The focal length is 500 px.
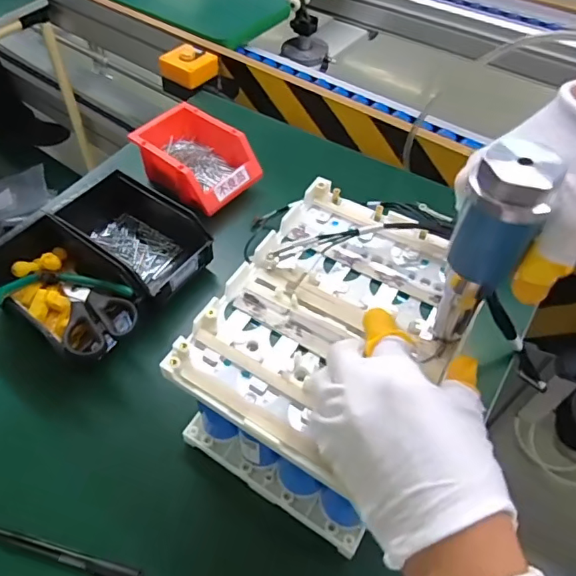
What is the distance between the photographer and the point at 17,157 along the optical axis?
1.87 metres

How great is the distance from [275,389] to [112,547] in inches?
9.27

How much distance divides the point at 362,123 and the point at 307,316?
517 mm

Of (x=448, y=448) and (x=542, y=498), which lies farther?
(x=542, y=498)

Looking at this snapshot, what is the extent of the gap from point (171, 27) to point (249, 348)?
33.57 inches

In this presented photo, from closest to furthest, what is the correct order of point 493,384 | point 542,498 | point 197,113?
point 493,384, point 197,113, point 542,498

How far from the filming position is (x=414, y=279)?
16.93 inches

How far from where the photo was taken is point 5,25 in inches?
43.76

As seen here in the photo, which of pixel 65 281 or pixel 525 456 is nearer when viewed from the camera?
pixel 65 281

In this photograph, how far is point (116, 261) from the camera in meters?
0.52

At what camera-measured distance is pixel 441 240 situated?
444 mm

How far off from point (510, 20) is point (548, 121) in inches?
38.49

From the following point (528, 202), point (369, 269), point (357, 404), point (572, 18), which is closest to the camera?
point (528, 202)

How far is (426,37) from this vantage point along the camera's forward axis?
3.890 feet

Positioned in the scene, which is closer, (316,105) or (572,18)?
(316,105)

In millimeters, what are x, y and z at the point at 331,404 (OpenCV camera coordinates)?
(24, 68, 301)

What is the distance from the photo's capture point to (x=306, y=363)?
0.37m

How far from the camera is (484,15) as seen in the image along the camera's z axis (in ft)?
3.58

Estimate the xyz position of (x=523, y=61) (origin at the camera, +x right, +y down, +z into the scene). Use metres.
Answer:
(0.497, -0.487, 1.095)

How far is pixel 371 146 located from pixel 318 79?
0.18 meters

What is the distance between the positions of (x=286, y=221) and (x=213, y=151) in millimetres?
311

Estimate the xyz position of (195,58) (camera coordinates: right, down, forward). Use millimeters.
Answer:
(-171, -423, 882)

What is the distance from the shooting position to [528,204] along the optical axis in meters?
0.25
